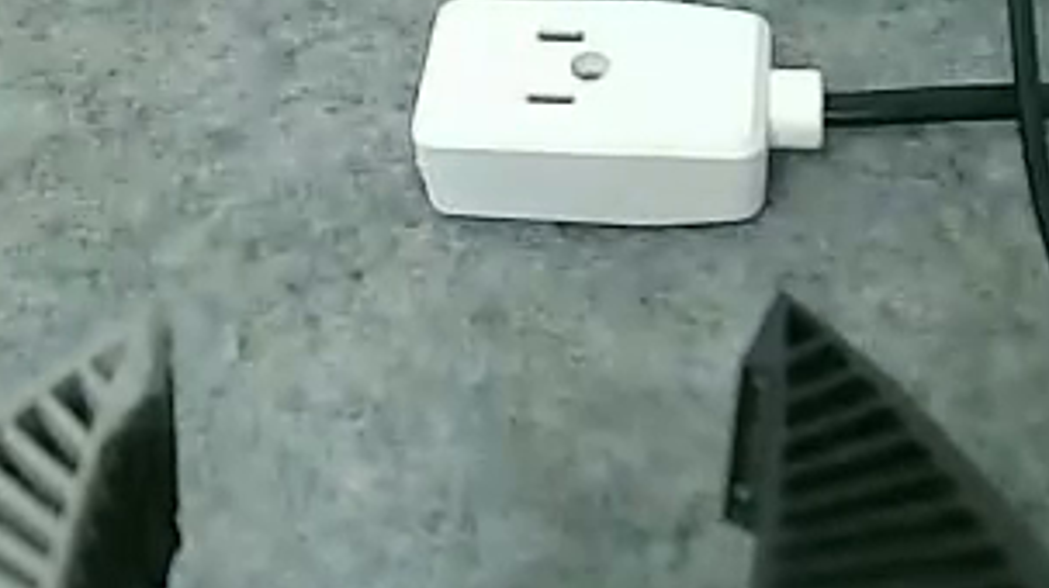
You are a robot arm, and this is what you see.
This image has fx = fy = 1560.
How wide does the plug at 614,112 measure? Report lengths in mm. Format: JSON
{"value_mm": 33}
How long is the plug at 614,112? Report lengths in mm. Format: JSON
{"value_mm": 58}
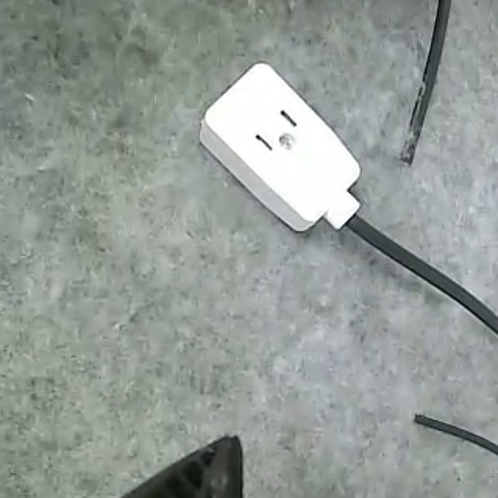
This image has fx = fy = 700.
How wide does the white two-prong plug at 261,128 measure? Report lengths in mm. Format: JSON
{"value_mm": 34}
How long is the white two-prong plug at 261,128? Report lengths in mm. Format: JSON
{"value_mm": 57}
